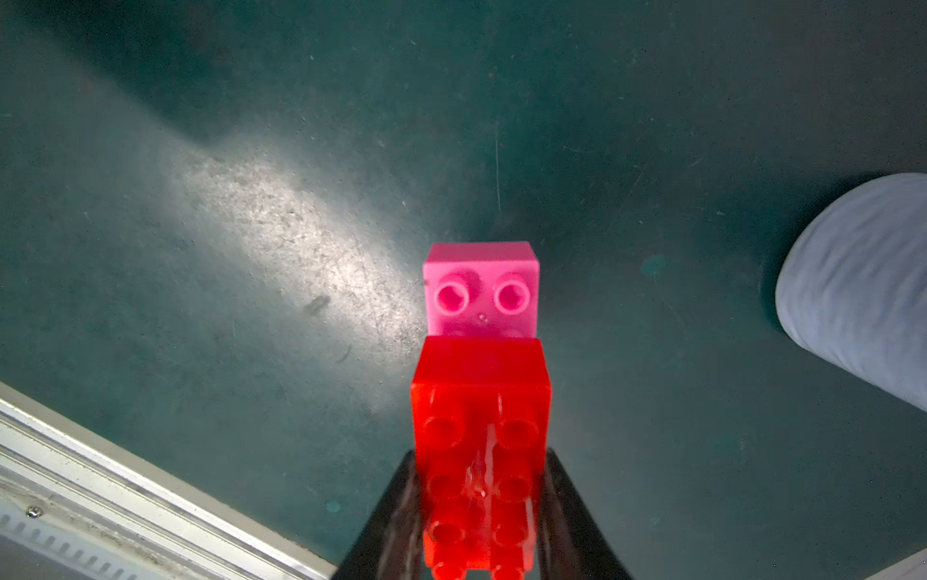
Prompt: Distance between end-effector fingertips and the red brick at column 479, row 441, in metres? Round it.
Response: 0.02

